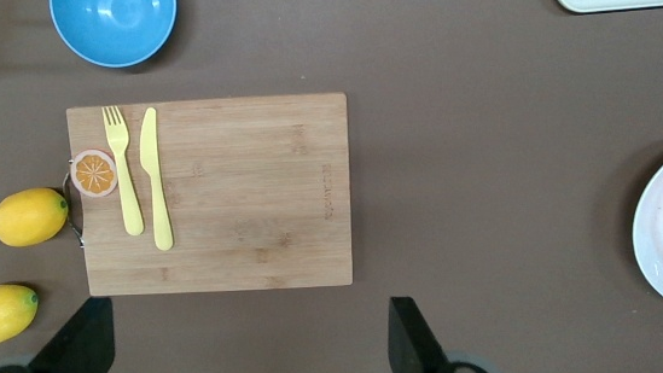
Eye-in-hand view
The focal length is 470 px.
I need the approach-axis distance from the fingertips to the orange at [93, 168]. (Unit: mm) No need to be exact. 392
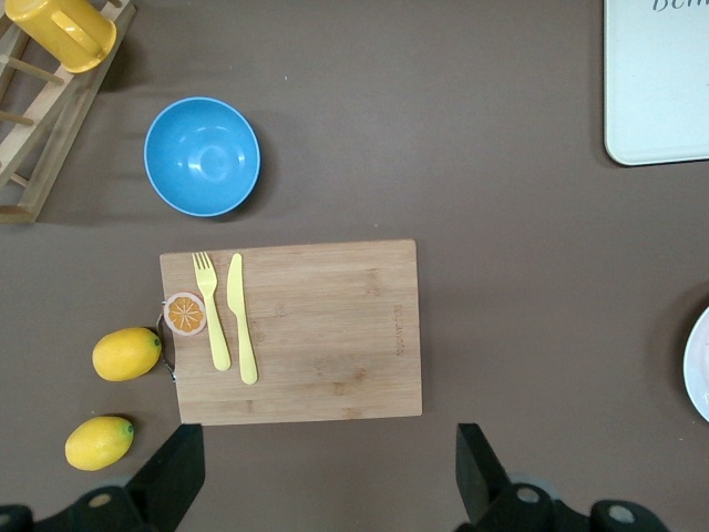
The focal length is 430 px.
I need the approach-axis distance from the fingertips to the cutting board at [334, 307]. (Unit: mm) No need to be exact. 394
